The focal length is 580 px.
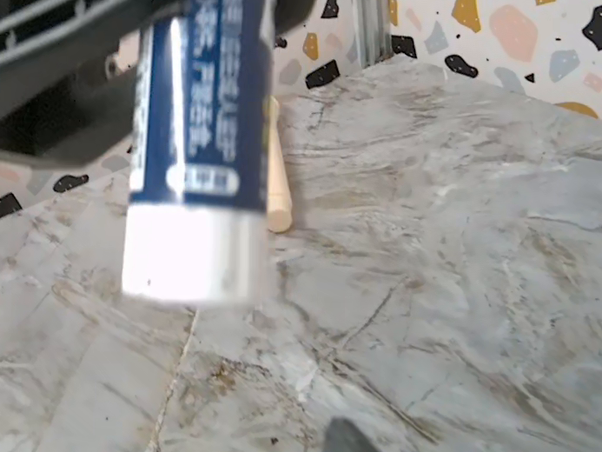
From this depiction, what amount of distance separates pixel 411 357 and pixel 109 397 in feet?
0.698

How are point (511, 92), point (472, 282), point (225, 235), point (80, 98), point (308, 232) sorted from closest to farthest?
point (225, 235) → point (80, 98) → point (472, 282) → point (308, 232) → point (511, 92)

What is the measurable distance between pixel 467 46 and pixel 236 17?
2.476ft

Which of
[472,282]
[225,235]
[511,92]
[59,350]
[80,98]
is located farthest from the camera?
[511,92]

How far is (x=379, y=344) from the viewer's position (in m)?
0.472

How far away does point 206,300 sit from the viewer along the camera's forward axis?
0.095m

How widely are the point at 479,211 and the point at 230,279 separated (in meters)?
0.514

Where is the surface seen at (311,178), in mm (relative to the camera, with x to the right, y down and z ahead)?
(6, -47, 644)

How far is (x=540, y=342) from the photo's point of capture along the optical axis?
473 mm

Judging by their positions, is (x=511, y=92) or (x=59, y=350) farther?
(x=511, y=92)

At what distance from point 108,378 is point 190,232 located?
392 mm

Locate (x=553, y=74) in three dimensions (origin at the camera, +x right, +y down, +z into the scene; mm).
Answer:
(258, -160, 734)

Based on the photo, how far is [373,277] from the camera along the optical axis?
52.5 cm

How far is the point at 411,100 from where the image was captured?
0.763 meters

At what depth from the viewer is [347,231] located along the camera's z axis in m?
0.572

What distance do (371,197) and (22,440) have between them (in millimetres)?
370

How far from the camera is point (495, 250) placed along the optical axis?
544 mm

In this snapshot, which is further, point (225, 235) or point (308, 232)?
point (308, 232)

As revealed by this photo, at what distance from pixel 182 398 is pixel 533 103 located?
50.1cm

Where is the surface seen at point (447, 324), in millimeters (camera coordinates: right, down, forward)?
(94, 61, 487)

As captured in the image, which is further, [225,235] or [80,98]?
[80,98]

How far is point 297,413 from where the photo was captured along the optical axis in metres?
0.427

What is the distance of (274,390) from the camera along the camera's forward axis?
442 millimetres
